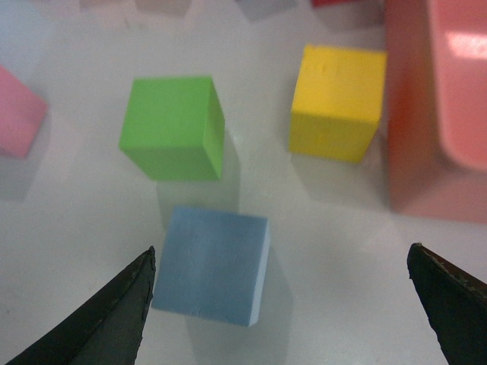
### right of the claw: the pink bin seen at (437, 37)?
Yes

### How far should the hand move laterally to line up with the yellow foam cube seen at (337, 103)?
Right: 5.5 centimetres

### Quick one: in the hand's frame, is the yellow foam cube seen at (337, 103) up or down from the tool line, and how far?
Up: 1.6 centimetres

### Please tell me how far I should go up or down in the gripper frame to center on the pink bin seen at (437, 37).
Up: 5.8 centimetres

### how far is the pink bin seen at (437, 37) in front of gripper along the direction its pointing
Roughly 10.5 centimetres

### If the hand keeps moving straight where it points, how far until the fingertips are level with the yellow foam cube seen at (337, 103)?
Roughly 13.2 centimetres

